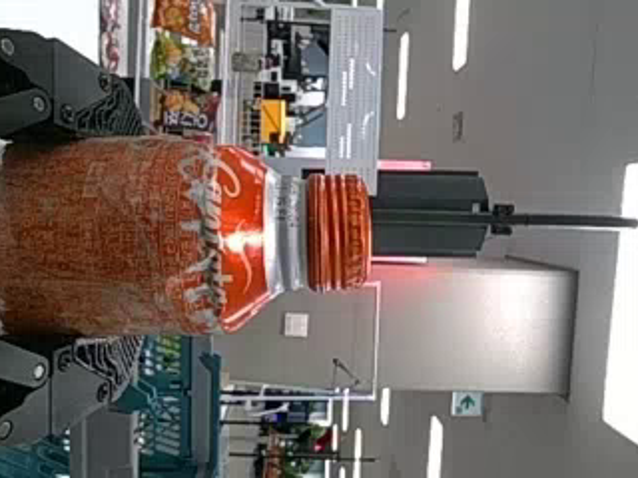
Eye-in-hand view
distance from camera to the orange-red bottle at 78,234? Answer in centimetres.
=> 12.4
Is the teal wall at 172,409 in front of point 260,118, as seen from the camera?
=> yes
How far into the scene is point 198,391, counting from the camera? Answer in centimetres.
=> 61.3
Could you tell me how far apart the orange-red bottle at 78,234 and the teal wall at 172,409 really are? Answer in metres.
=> 0.572
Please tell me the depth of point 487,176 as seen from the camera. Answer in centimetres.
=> 362.9
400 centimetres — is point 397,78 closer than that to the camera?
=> no
